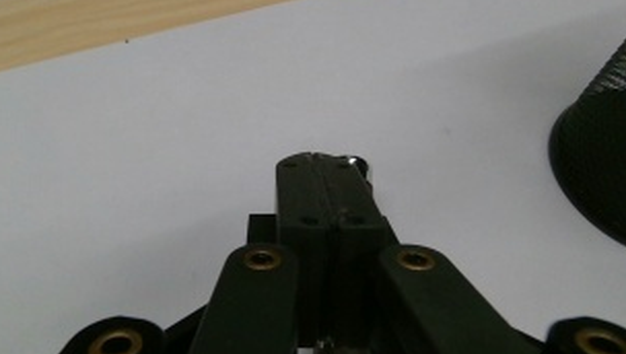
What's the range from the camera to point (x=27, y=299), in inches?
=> 5.8 in
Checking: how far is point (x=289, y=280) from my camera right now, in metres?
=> 0.068 m
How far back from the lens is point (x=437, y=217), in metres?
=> 0.175 m
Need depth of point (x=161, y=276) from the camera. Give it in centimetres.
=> 15.6 cm
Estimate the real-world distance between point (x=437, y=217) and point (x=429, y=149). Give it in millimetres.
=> 33 mm
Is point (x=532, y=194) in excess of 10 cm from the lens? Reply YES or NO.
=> YES
